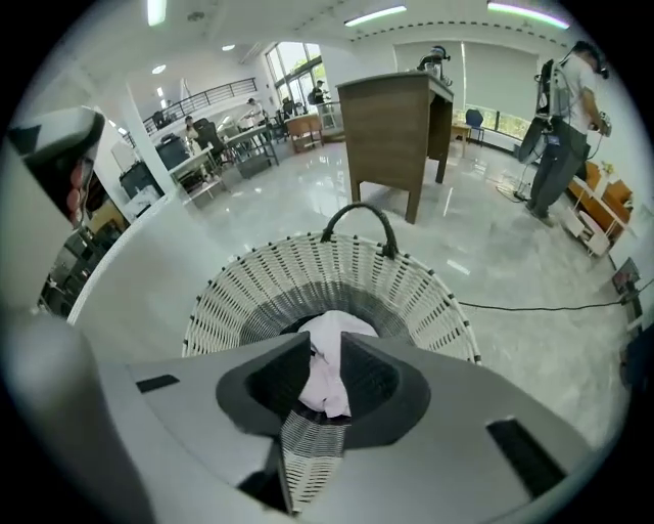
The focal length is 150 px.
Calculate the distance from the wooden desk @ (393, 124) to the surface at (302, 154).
2.98m

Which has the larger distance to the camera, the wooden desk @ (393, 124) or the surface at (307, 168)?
That would be the surface at (307, 168).

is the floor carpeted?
No, it's smooth and shiny

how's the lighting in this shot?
Bright and evenly lit

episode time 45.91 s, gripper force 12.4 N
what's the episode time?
The episode time is 45.91 s.

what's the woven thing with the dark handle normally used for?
It's a basket, normally used for holding or carrying things like laundry.

